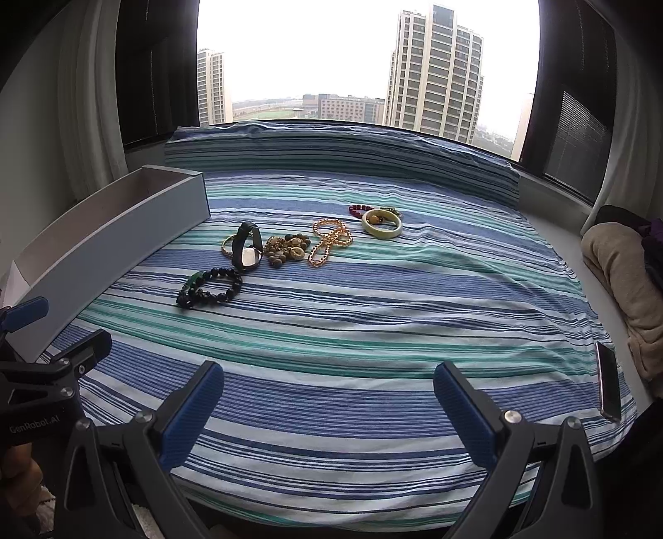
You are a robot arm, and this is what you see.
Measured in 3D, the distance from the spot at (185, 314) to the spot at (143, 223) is 0.17 m.
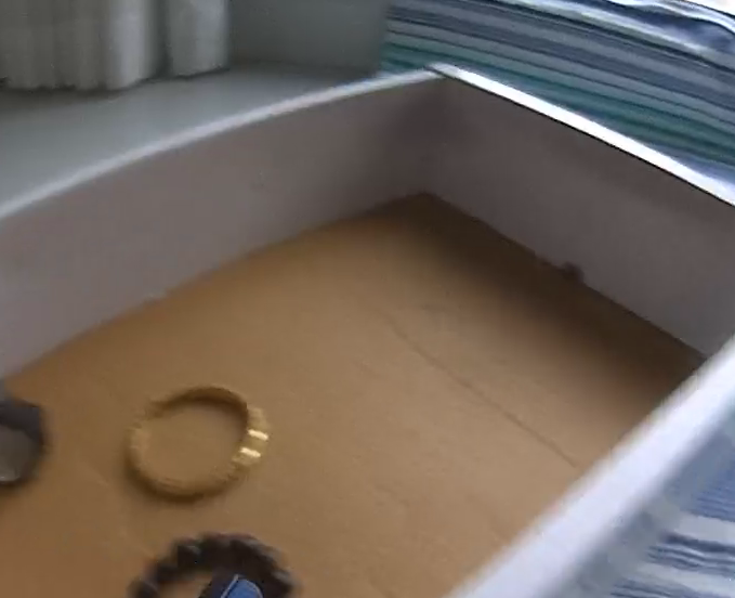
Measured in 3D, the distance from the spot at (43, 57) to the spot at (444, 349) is 0.68 m.
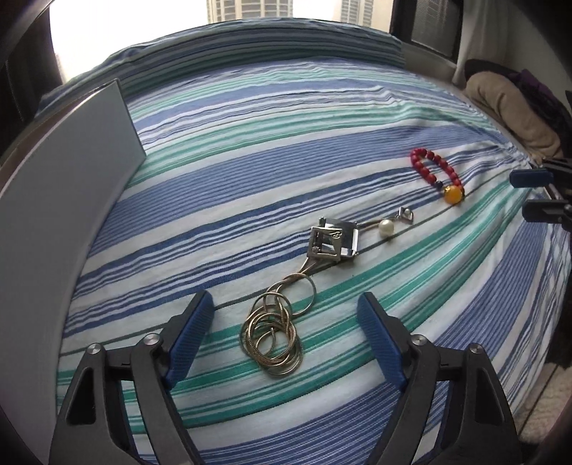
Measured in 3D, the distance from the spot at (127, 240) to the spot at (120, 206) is 0.05 m.
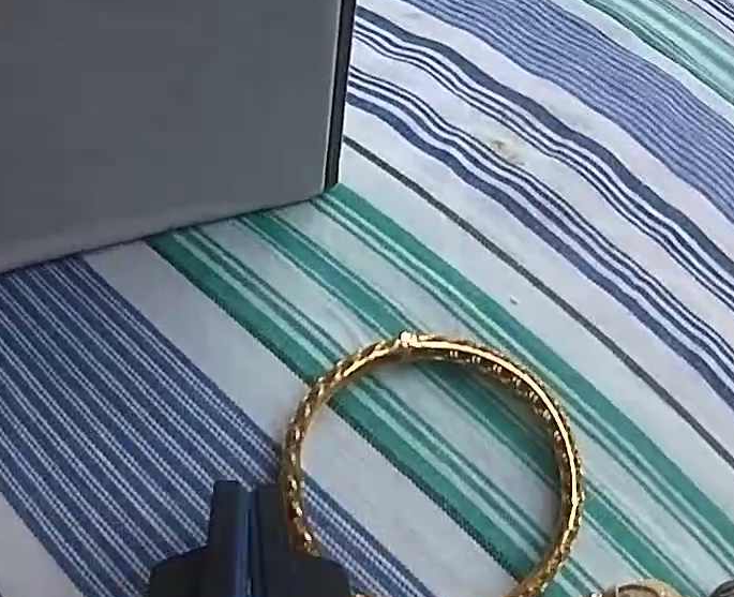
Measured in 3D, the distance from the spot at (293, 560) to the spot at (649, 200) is 0.15 m.
